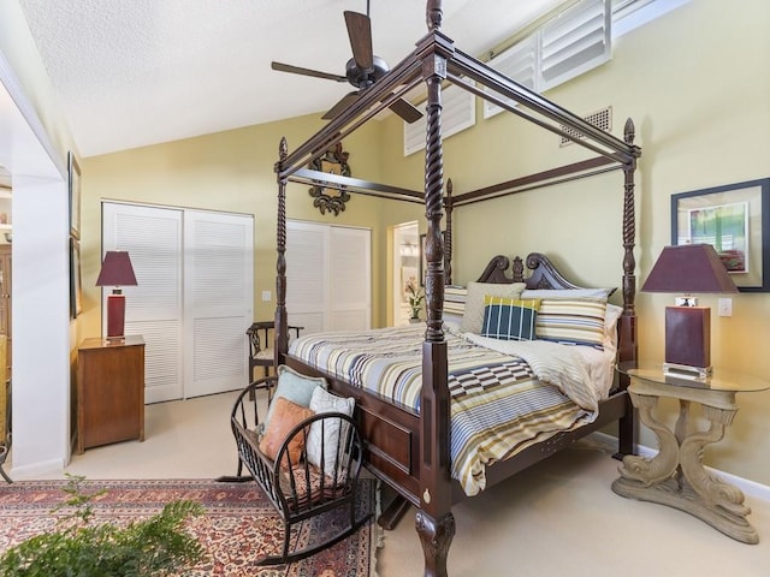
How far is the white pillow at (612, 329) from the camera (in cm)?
271.7
